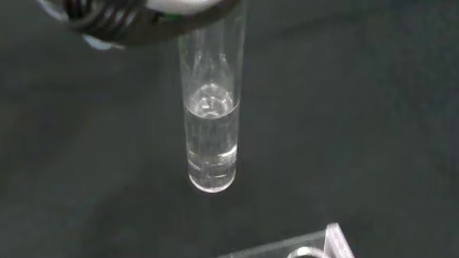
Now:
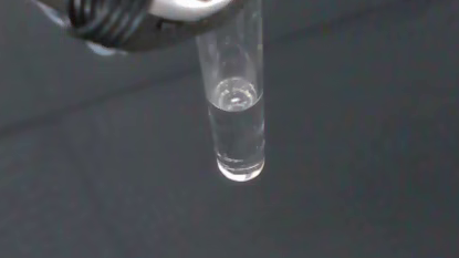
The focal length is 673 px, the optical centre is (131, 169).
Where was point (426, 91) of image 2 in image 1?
out of view
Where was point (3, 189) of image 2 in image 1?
[299, 98]
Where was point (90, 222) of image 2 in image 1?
[414, 145]
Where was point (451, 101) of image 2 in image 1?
out of view
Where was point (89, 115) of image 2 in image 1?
[401, 20]
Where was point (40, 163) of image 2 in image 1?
[342, 71]
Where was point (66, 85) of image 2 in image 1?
out of view
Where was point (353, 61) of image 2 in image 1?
out of view
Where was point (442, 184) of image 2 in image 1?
out of view
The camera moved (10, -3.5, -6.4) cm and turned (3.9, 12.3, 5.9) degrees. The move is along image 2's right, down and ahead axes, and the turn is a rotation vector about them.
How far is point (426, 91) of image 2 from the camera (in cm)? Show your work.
Same point in image 1: out of view, so can't triangulate
Estimated depth ≈ 53.8 cm
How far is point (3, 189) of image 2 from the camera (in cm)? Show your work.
Same point in image 1: (299, 98)
Lens distortion: small
With the camera's turn undone = (299, 98) rotated by (-3.9, -12.3, -5.9) degrees = (145, 137)
Shift in x = 145 − 3 = 142 px
Pixels from centre = 145 − 131 = 14 px
Depth = (focal length × move right − pixels from centre × move ahead) ÷ shift = (673 × 10 − 14 × (-6.4)) ÷ 142 = (6730 − (-89.6)) ÷ 142 = 6819.6 ÷ 142 = 48.0 cm
